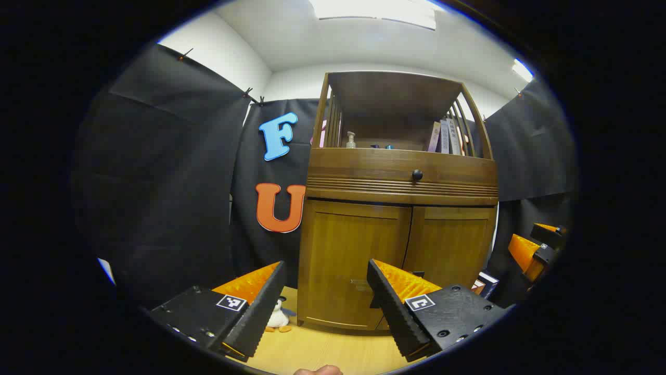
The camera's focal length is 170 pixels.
[INFO] nearer of the spot at (x=239, y=134) and the spot at (x=289, y=103): The spot at (x=239, y=134).
[INFO] deeper of the spot at (x=266, y=218) and the spot at (x=345, y=180): The spot at (x=266, y=218).
[INFO] extra camera distance the spot at (x=252, y=152) compared to the spot at (x=408, y=129): 14.0cm.
[INFO] depth to the spot at (x=441, y=275): 31.3cm.
